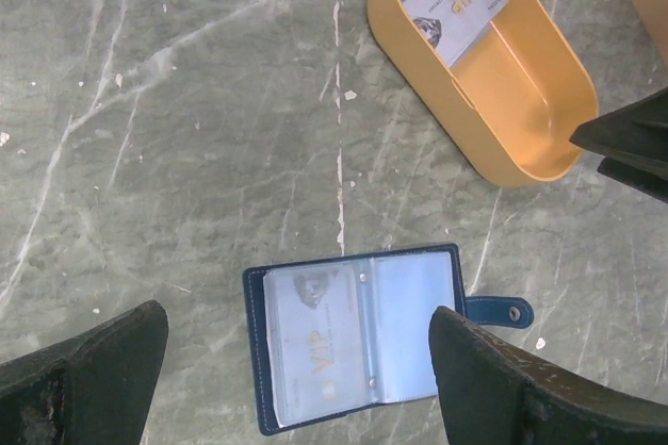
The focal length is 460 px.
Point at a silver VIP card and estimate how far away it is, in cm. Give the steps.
Pixel: (314, 338)
Edge pixels: (308, 266), (323, 416)
Size in pixels = sqrt((323 - 308)**2 + (416 - 266)**2) = 151 px
Real size ~ 9.5 cm
Distance = focal length * real size / size in pixels = 460 * 9.5 / 151 = 28.9 cm
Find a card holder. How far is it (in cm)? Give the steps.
Pixel: (340, 311)
Edge pixels: (381, 253), (399, 402)
Size in pixels = sqrt((399 - 381)**2 + (402 - 253)**2) = 150 px
Real size ~ 10.0 cm
Distance = focal length * real size / size in pixels = 460 * 10.0 / 150 = 30.7 cm
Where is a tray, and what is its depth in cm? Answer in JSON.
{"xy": [512, 98], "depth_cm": 35.6}
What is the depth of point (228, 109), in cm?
28.1
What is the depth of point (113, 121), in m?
0.258
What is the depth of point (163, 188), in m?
0.267
